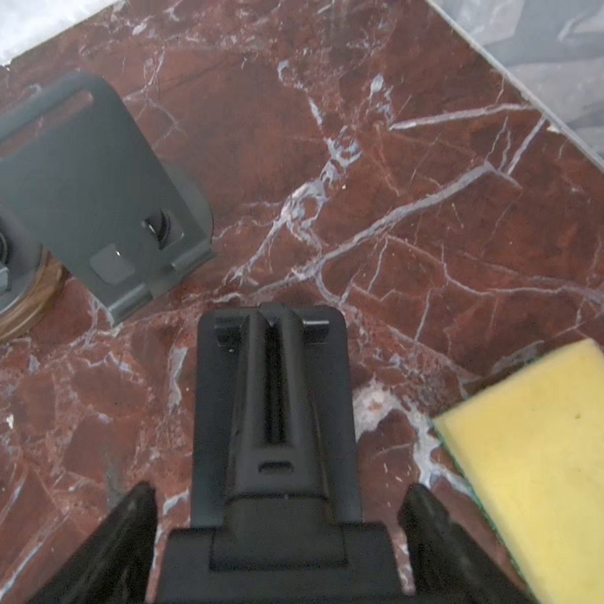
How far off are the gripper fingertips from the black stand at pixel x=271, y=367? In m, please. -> 0.044 metres
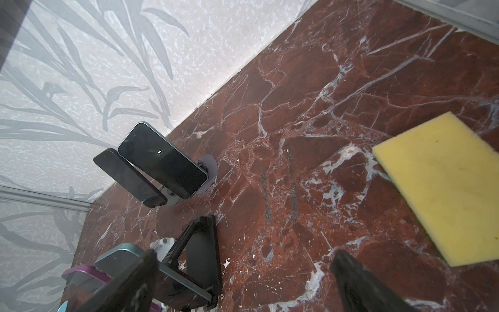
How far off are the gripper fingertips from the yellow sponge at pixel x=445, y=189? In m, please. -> 0.192 metres
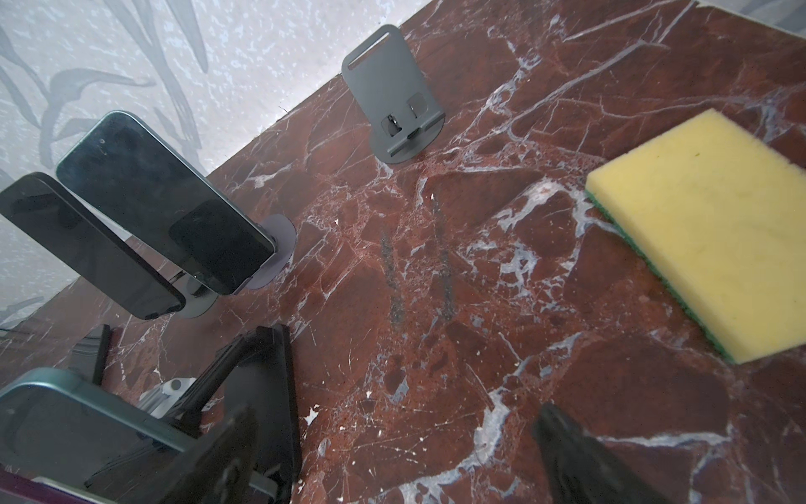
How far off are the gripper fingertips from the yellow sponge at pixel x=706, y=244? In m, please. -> 0.175 metres
